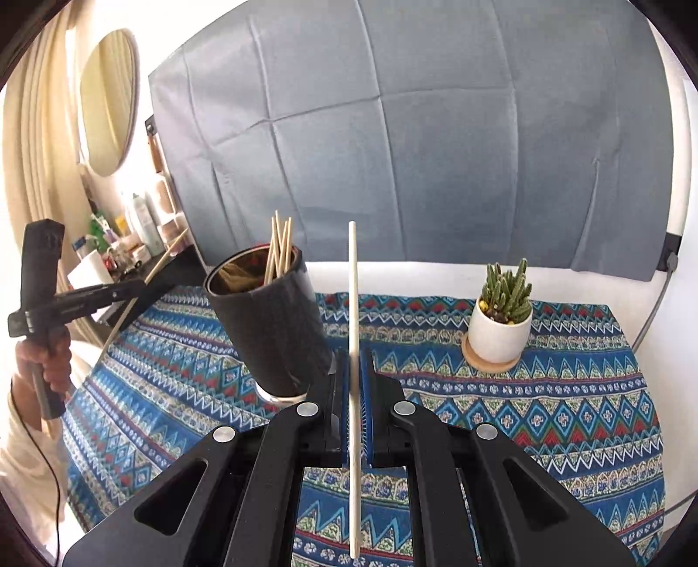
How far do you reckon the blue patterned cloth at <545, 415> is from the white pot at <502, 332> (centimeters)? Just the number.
11
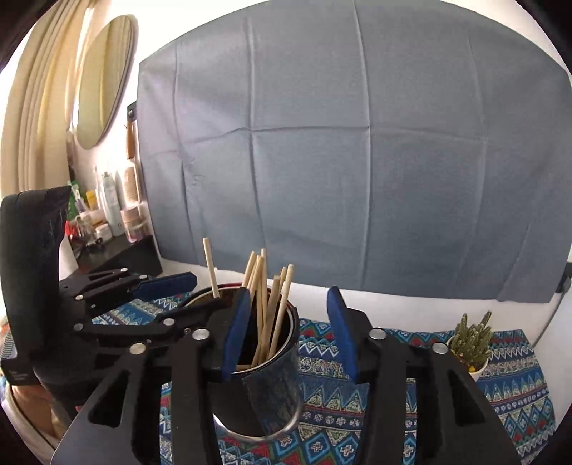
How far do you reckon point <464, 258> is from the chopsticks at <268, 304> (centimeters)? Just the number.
37
